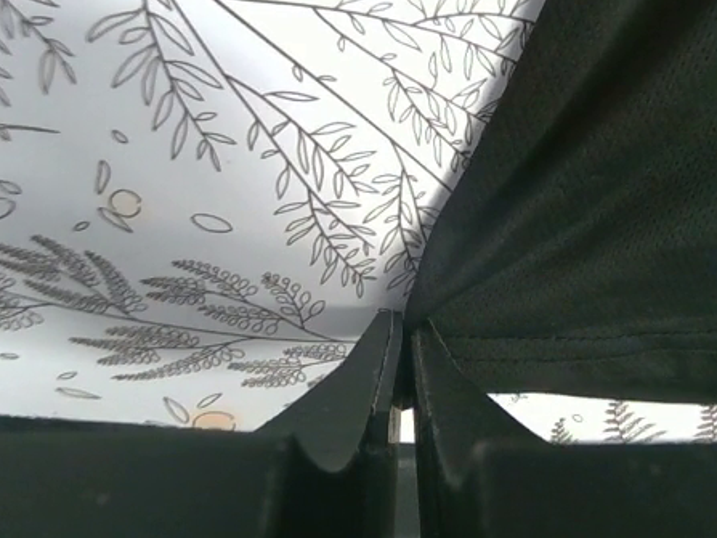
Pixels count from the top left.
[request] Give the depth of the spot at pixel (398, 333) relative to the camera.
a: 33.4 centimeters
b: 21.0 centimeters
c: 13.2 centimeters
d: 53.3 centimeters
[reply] c
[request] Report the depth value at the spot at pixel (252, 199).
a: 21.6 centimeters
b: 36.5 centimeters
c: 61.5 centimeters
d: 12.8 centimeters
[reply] d
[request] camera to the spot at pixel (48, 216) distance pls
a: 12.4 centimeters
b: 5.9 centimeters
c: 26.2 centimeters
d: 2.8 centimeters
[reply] a
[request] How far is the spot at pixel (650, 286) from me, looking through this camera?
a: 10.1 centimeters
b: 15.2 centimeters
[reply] b
